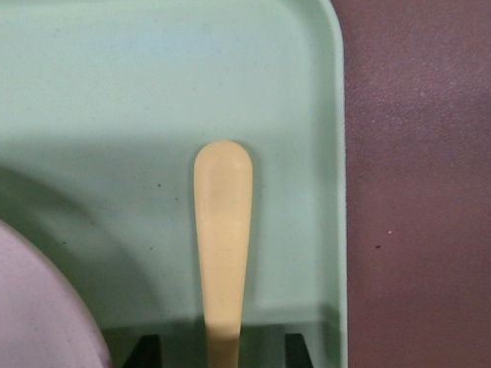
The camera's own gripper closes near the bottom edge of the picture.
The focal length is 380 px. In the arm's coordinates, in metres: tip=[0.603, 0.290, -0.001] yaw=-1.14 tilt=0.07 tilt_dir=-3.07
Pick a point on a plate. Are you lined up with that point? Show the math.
Plate: pixel (15, 333)
Where the gripper would land: (222, 352)
Gap right in the picture ~ -0.085 m
Gap up in the picture ~ 0.013 m
Picture right, in the arm's axes = (cos(yaw), sin(yaw)) = (cos(-1.14), sin(-1.14)) = (0.418, -0.909)
Picture up, in the arm's axes = (-sin(yaw), cos(yaw)) = (0.909, 0.418)
Move = gap right * picture right + gap up * picture up = -0.085 * (0.418, -0.909) + 0.013 * (0.909, 0.418) = (-0.024, 0.083) m
Goal = tip + move = (0.603, 0.290) + (-0.024, 0.083) = (0.579, 0.373) m
Length of the move = sqrt((-0.024)**2 + 0.083**2) = 0.086 m
Lined up (within 0.02 m)? 0.086 >= 0.02, so no
